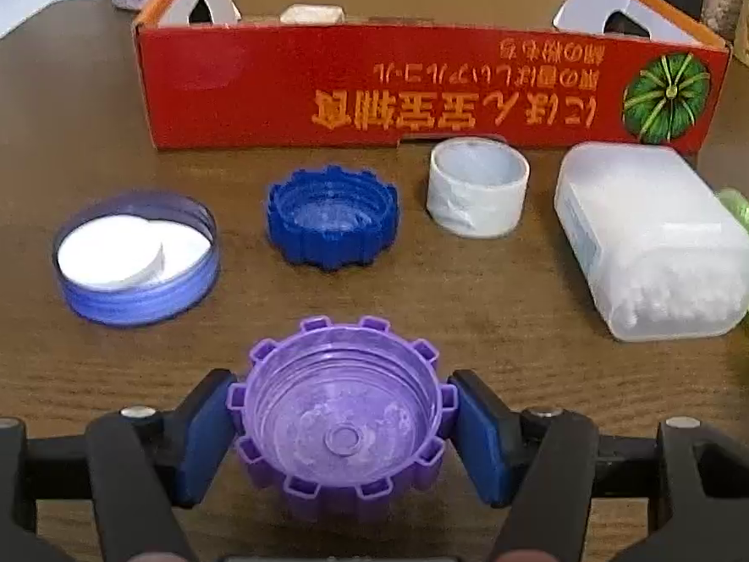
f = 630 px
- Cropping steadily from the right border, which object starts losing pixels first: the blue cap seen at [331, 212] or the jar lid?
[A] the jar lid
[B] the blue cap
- [B]
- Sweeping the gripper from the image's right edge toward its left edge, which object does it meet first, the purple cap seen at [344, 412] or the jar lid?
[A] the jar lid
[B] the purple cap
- [B]
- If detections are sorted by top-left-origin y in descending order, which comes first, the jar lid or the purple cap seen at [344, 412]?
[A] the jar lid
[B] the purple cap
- [B]
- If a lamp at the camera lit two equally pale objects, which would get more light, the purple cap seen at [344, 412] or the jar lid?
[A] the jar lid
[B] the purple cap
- [B]
